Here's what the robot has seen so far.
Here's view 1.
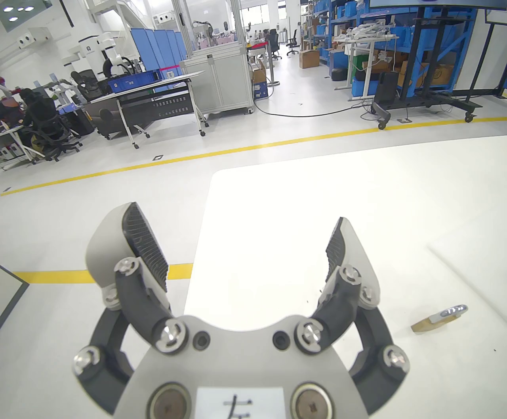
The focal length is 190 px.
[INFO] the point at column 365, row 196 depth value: 0.38 metres
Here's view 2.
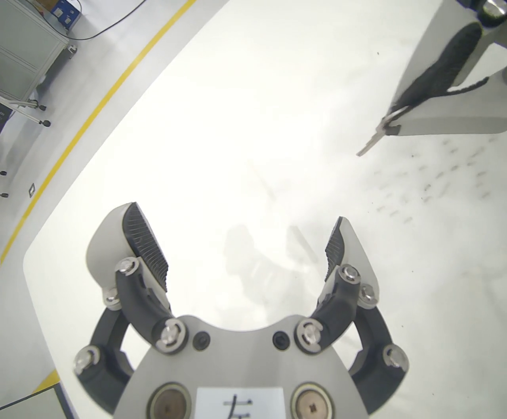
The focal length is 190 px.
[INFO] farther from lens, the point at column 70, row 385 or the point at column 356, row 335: the point at column 70, row 385
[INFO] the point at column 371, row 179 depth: 0.18 metres
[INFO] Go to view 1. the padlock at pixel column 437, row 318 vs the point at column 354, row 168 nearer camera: the padlock at pixel column 437, row 318
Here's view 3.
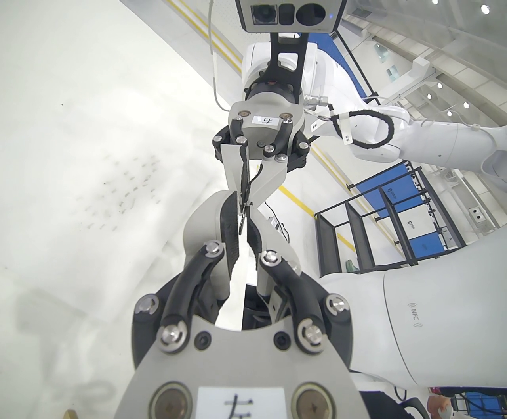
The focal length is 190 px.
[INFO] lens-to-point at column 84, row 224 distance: 0.20 metres
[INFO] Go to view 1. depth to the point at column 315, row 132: 2.27 metres
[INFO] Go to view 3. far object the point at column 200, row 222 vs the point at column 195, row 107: the point at column 195, row 107
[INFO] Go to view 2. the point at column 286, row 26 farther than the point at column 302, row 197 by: 0.03 metres
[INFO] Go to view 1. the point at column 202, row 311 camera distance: 0.28 metres
